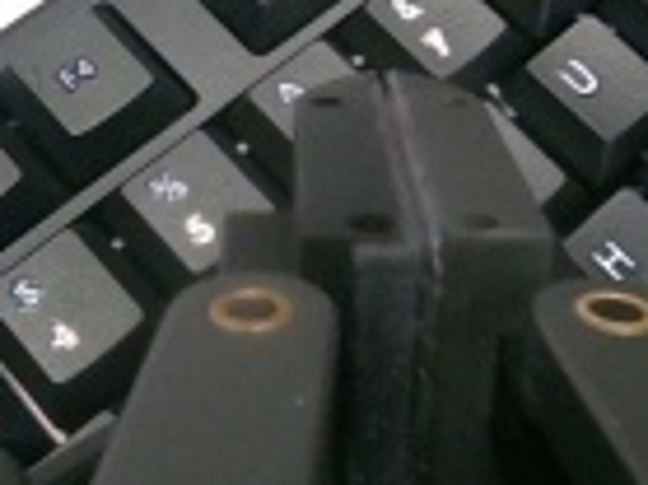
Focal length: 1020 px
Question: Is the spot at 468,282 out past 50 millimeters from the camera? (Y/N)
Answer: Y

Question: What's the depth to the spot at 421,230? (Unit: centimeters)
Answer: Estimated at 8.3 centimeters.

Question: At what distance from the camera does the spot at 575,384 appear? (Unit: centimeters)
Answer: 6.9 centimeters from the camera.

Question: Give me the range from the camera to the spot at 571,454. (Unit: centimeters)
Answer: Its depth is about 7.0 centimeters.

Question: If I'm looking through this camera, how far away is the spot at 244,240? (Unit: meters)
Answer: 0.093 meters, roughly.

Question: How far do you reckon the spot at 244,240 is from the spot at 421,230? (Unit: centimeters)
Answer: The distance is about 1.8 centimeters.

